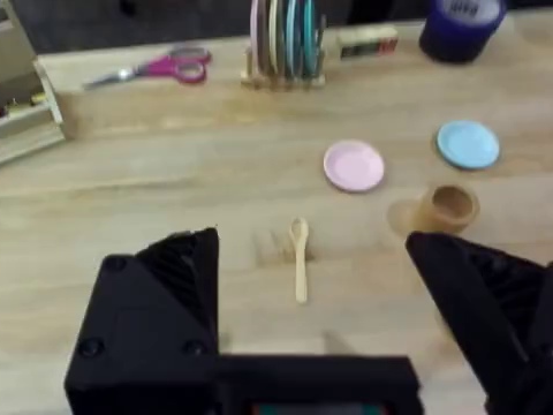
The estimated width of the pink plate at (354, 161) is 7.9 cm.
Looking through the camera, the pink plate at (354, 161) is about 56.9 cm away.
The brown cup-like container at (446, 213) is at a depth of 50.8 cm.
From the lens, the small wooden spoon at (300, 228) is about 53.1 cm away.
